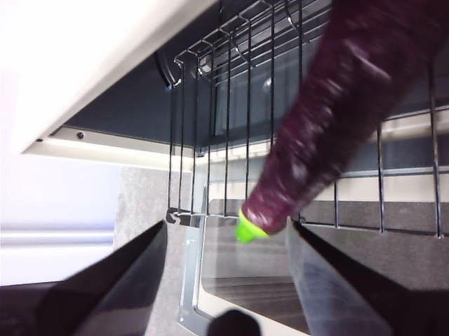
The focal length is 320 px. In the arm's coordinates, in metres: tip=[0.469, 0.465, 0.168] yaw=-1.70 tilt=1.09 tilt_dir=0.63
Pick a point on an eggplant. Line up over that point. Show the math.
Eggplant: pixel (337, 118)
Going straight down, the gripper lands at: (390, 247)
Gap right in the picture ≈ 0.041 m (measured in the arm's xy plane; from this camera angle, the point appears left of the landing spot)
Gap up in the picture ≈ 0.044 m
Picture right, in the arm's axes = (cos(yaw), sin(yaw)) = (cos(-1.70), sin(-1.70)) = (-0.129, -0.992)
Picture up, in the arm's axes = (-sin(yaw), cos(yaw)) = (0.992, -0.129)
Move = gap right × picture right + gap up × picture up = 0.041 × (-0.129, -0.992) + 0.044 × (0.992, -0.129) = (0.038, -0.046) m
Target = tip + move = (0.469, 0.465) + (0.038, -0.046) = (0.507, 0.419) m
Distance to move = √(0.038² + (-0.046)²) = 0.060 m
Already lined up (within 0.02 m)? 0.060 ≥ 0.02, so no
